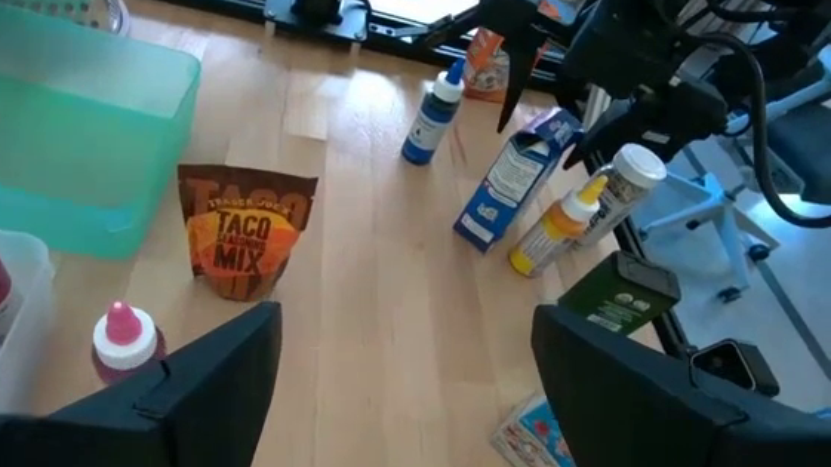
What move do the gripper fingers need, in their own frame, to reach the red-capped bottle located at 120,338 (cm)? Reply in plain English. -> Looks like 12.2 cm to the left, 6.3 cm down and 9.6 cm forward.
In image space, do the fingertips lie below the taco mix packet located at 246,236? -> Yes.
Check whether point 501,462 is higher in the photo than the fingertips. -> No.
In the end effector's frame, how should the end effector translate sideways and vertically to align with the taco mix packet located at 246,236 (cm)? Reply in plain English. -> To center the taco mix packet located at 246,236 on the tool axis, the gripper moves 8.6 cm to the left and 4.9 cm down.
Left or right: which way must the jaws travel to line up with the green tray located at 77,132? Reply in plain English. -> Left!
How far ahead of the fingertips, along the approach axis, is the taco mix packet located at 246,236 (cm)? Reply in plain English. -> Looks like 19.8 cm.
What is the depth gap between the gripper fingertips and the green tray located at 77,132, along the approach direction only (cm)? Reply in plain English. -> 32.2 cm.
